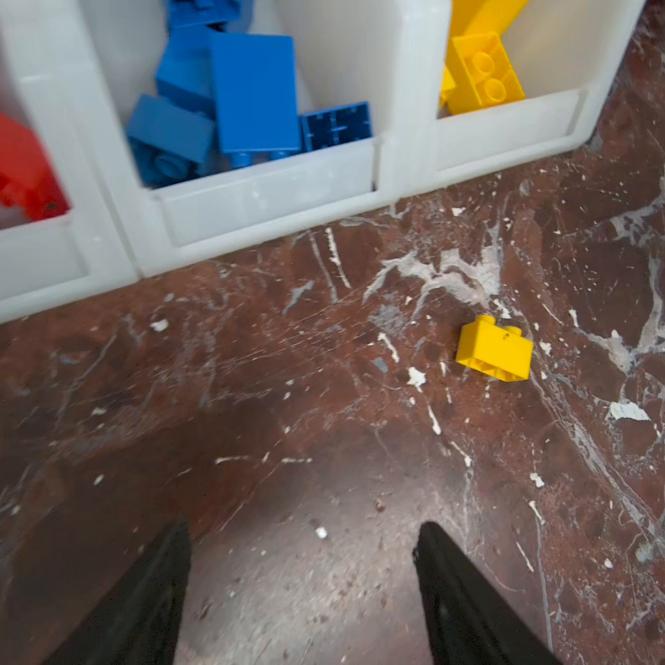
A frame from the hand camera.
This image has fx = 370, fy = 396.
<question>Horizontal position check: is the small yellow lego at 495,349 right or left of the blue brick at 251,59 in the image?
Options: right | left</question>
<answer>right</answer>
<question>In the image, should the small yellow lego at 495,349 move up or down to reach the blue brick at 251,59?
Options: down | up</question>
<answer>up</answer>
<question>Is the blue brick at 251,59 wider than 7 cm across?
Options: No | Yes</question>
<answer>No</answer>
